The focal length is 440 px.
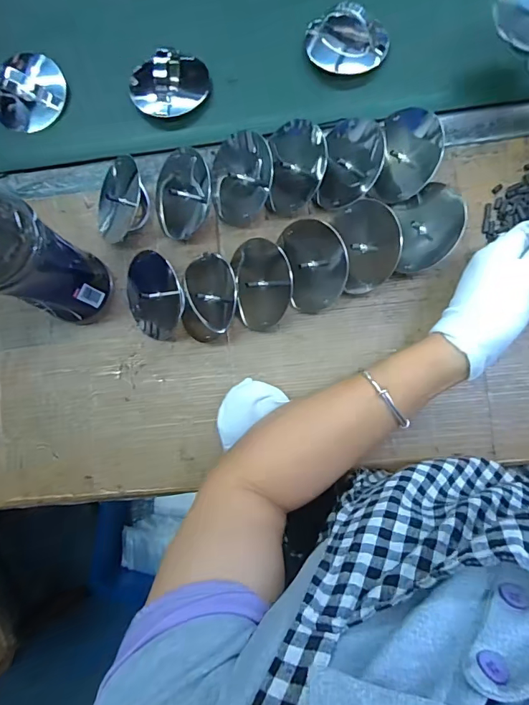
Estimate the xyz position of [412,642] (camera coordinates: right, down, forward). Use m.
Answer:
(0.069, 0.135, 0.204)

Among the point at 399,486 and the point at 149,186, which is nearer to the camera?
the point at 399,486

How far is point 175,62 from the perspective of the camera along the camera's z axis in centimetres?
46.6

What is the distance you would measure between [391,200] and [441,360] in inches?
6.67

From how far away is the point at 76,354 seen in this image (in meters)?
0.445

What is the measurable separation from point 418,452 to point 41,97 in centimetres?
52.4

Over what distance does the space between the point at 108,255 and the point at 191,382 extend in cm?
15.8

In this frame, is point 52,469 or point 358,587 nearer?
point 358,587

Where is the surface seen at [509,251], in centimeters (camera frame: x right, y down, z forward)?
(19.4, -8.0, 34.6)

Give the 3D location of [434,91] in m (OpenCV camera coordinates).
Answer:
(0.171, -0.262, 0.438)

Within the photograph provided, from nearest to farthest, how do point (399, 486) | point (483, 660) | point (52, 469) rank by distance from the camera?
point (483, 660)
point (399, 486)
point (52, 469)

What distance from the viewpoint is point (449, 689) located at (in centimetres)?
18.4

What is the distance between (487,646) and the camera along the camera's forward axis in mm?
195

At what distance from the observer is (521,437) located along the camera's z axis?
0.408 metres

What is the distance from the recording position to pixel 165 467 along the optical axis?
430 millimetres

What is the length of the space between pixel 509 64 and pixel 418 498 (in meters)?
0.416

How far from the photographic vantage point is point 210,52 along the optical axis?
18.51 inches

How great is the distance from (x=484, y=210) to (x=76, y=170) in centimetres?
41.8

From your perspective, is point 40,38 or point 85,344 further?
point 40,38

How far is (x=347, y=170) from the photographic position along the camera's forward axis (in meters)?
0.416

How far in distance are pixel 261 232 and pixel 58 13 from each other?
34.4 centimetres

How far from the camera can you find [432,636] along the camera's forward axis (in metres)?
0.208

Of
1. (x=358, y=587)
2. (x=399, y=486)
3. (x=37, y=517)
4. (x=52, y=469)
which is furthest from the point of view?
(x=37, y=517)
